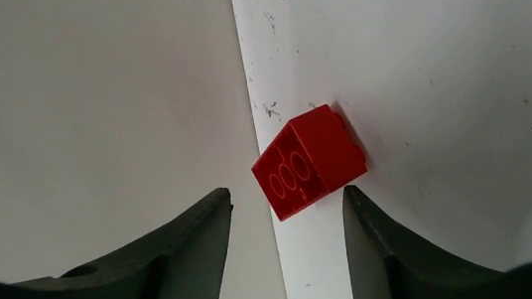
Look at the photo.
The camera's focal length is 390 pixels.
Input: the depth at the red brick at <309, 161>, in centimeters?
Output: 15.3 centimeters
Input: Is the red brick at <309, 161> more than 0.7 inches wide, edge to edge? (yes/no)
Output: yes
